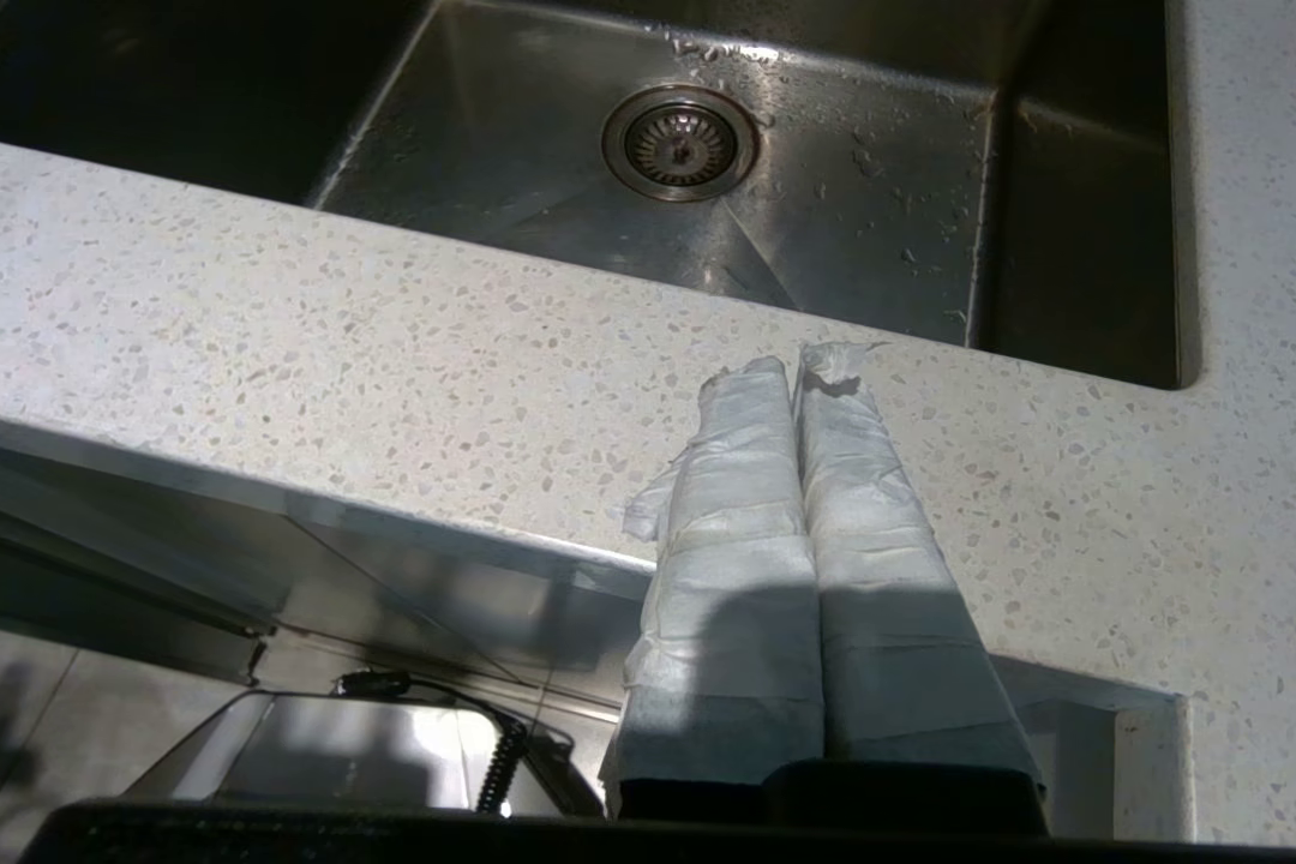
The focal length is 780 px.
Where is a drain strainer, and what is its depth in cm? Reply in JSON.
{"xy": [681, 145], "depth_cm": 59.3}
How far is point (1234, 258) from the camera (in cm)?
27.6
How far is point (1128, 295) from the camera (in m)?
0.32
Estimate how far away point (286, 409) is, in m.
0.23
